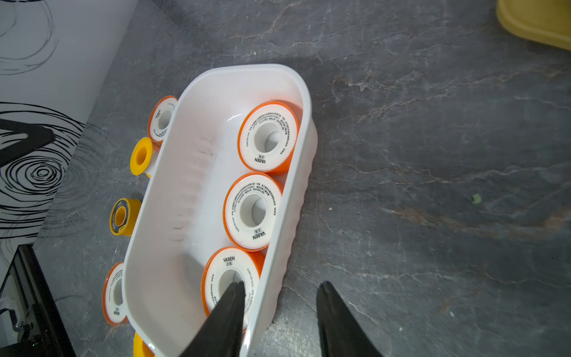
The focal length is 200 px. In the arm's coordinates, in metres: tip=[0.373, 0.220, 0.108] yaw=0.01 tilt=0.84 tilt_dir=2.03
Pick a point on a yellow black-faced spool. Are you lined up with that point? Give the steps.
Yellow black-faced spool: at (125, 208)
Spot straight below the gripper: (328, 266)
Gap right in the image ≈ -0.306 m
Gap up in the image ≈ 0.062 m
Image right, in the arm's axes = (cos(yaw), sin(yaw)) = (cos(0.01), sin(0.01)) = (1.000, 0.010)
Image up, in the arm's axes = (-sin(yaw), cos(yaw)) = (-0.010, 1.000)
Move = gap right × image right + gap up × image up = -0.306 × (1.000, 0.010) + 0.062 × (-0.010, 1.000) = (-0.307, 0.059) m
New position = tip + move = (0.373, 0.220) + (-0.307, 0.059) = (0.066, 0.279) m
Length of the move = √((-0.307)² + 0.059²) = 0.313 m
Lined up (within 0.02 m)? 0.313 ≥ 0.02, so no
